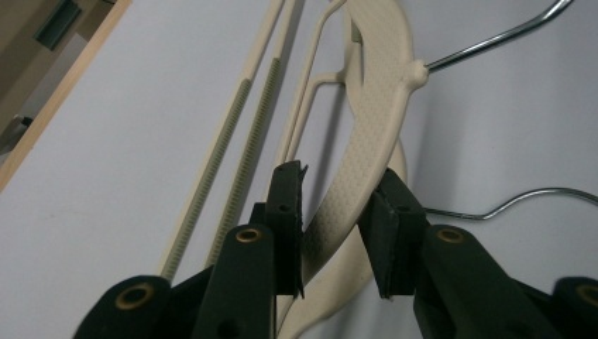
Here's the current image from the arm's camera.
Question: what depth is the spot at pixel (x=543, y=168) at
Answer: 4.9 inches.

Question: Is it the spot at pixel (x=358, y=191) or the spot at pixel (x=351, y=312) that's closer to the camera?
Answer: The spot at pixel (x=358, y=191).

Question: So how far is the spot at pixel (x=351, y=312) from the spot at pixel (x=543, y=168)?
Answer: 3.9 inches.

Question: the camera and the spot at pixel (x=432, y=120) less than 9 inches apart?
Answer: Yes.

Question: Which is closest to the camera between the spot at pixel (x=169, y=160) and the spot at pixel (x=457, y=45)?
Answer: The spot at pixel (x=457, y=45).

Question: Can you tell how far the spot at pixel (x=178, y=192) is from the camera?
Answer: 7.9 inches.

